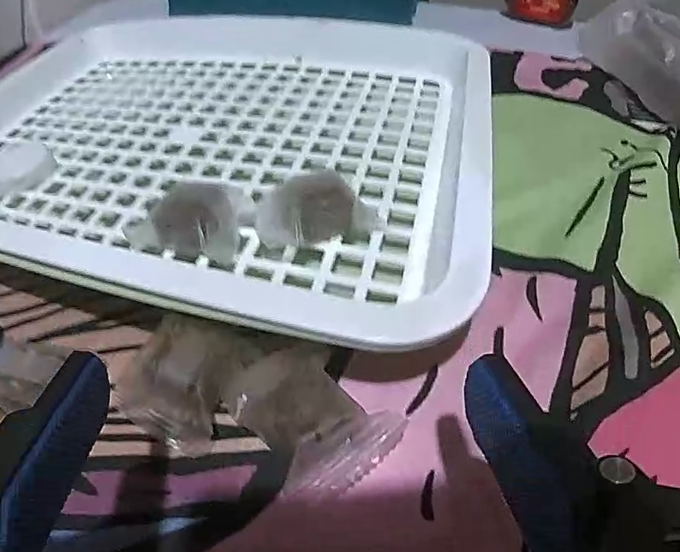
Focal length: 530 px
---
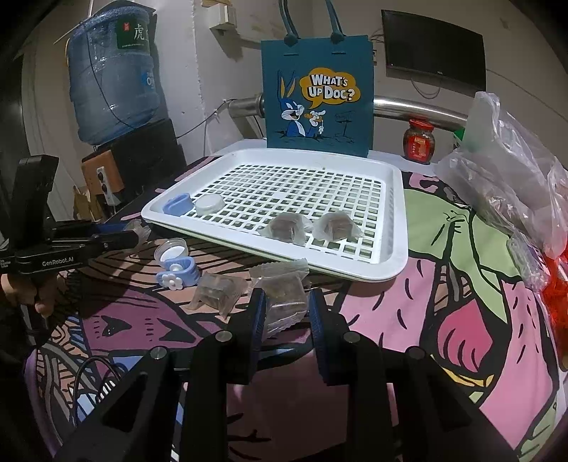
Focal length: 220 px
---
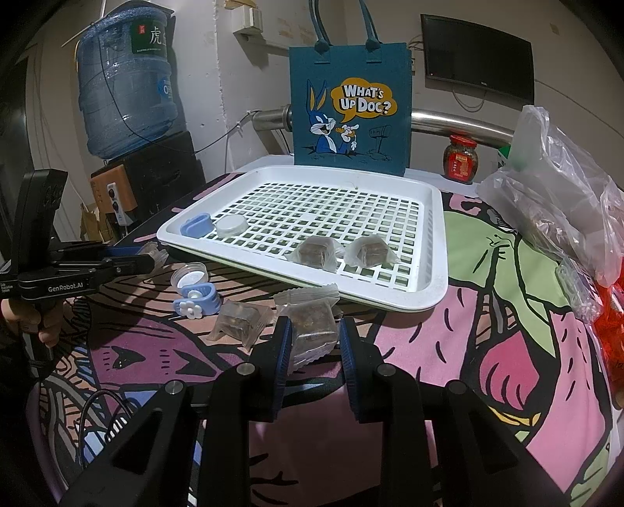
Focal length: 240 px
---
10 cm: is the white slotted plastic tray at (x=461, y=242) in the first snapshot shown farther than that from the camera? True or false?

true

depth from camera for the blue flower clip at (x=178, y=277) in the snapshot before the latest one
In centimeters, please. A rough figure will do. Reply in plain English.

Looking through the camera, the blue flower clip at (x=178, y=277) in the snapshot before the latest one is about 18 cm away.

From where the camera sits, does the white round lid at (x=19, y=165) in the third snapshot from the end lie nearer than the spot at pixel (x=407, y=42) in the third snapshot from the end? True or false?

true

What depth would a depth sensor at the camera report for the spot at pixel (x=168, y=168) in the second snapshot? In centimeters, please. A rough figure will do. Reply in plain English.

From the lens, the spot at pixel (x=168, y=168) in the second snapshot is about 54 cm away.

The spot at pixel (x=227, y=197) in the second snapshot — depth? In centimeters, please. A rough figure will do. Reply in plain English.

The depth of the spot at pixel (x=227, y=197) in the second snapshot is 30 cm.

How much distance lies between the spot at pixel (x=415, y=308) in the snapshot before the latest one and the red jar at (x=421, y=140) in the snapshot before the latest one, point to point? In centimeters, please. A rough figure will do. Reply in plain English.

The real-world distance between the spot at pixel (x=415, y=308) in the snapshot before the latest one and the red jar at (x=421, y=140) in the snapshot before the latest one is approximately 43 cm.

